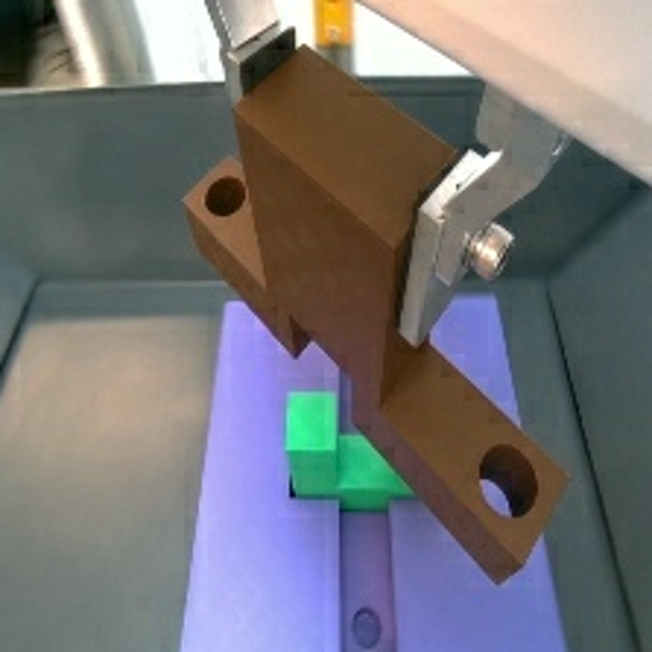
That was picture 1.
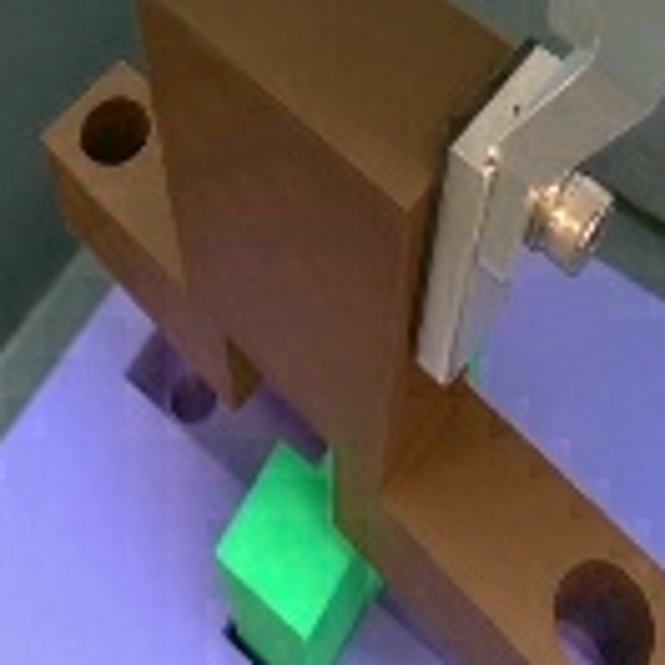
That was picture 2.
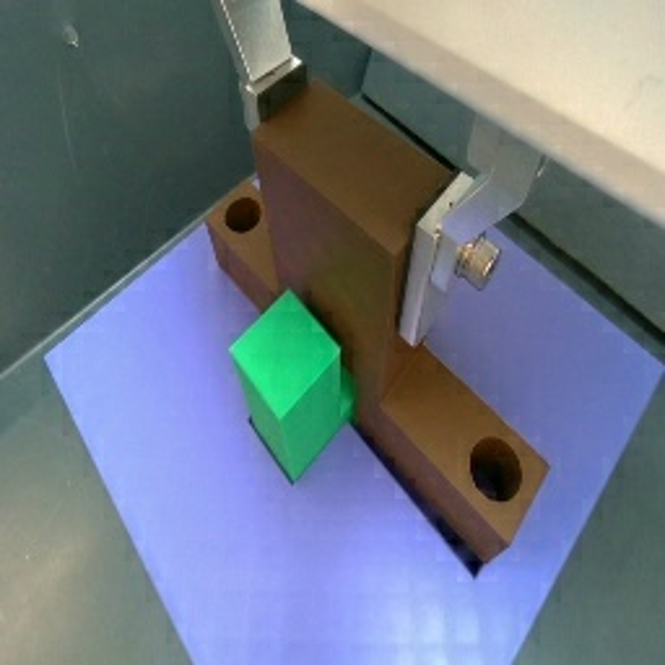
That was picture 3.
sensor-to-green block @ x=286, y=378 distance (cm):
14.6
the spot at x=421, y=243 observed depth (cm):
11.0
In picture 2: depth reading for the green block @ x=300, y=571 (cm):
20.1
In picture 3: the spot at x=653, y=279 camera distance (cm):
26.7
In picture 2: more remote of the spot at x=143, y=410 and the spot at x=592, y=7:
spot at x=143, y=410
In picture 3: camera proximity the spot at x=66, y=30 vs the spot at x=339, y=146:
spot at x=339, y=146
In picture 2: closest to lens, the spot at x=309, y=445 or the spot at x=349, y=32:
spot at x=349, y=32
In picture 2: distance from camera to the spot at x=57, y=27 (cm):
33.5
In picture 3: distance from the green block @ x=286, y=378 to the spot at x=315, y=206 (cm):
4.8
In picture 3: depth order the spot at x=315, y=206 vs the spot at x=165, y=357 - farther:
spot at x=165, y=357
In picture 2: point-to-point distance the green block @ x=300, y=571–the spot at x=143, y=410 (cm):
10.2
